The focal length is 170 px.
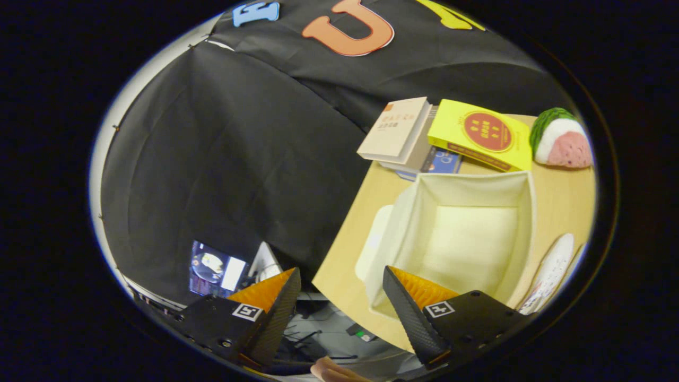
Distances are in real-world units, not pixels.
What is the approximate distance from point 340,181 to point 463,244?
2.300ft

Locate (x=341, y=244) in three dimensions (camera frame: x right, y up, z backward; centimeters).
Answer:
(-0.8, -17.3, -50.9)

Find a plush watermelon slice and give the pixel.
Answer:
[562,140]

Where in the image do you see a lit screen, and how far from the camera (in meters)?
(217, 271), 0.478 meters

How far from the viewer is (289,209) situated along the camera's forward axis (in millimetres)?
791

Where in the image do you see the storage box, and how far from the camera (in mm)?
(456, 233), 281 mm

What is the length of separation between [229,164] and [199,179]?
16.8cm

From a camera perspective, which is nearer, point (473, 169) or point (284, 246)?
point (473, 169)

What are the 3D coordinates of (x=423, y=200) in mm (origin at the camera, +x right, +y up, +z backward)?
(135, -11, -274)

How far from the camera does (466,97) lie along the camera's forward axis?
1.225ft

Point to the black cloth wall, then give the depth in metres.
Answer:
(223, 159), 0.581 metres

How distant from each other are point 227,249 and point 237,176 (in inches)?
16.22

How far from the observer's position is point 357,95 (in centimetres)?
63.2

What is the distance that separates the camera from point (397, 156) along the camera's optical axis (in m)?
0.378

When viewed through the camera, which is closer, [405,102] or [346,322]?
[405,102]

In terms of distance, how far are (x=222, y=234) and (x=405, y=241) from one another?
2.586 ft

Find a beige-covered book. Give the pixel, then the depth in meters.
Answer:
[395,130], 0.422 meters

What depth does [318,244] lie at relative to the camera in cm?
91.5

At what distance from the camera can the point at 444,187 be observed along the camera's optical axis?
25.6 cm

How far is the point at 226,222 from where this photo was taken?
64.1cm

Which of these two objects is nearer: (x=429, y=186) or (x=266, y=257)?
(x=429, y=186)

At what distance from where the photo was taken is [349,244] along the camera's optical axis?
489 mm

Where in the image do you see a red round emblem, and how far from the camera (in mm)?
(482, 135), 266 mm
